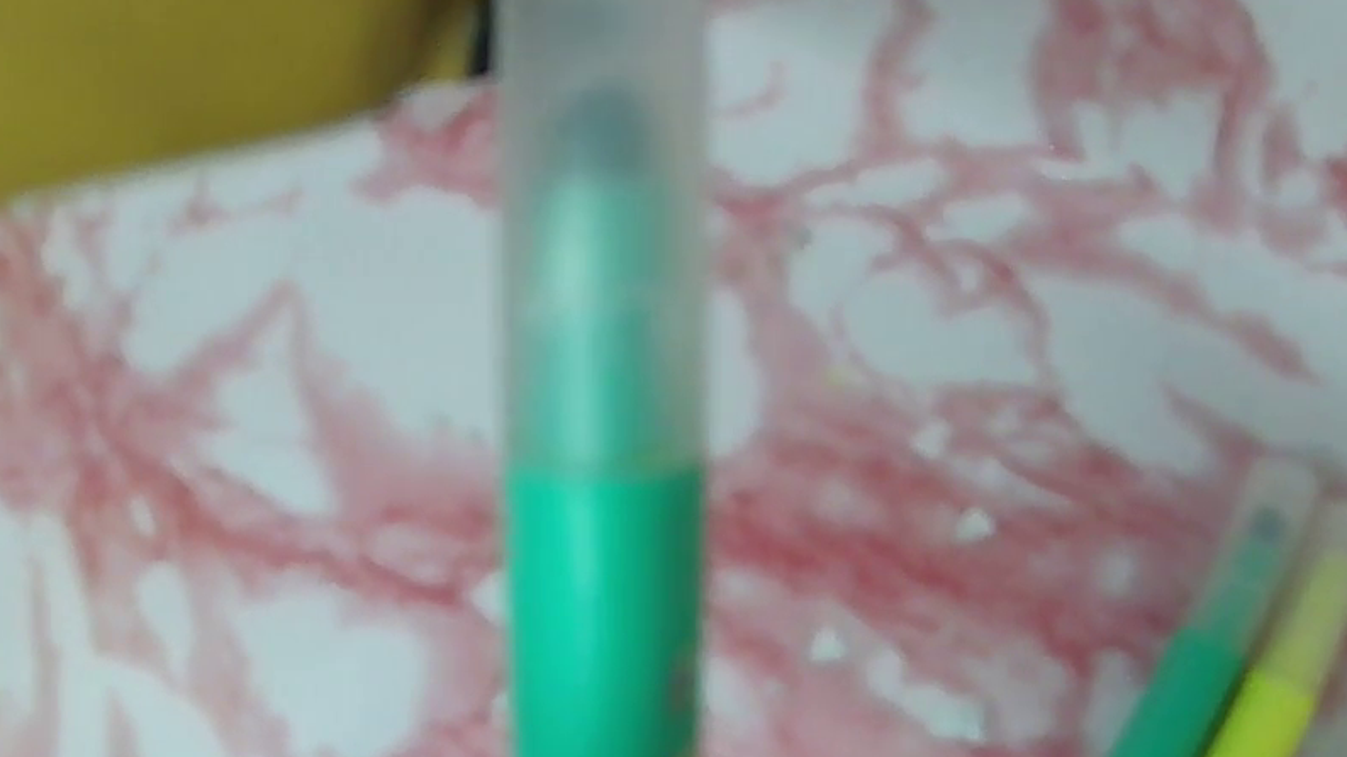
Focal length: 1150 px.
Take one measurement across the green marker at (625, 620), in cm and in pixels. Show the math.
Actual span ≈ 1.3 cm
Edge pixels: (511, 620), (699, 620)
Span in the image = 699 - 511 = 188 px
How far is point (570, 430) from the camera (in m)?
0.07
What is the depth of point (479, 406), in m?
0.26
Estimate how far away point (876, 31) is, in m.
0.25
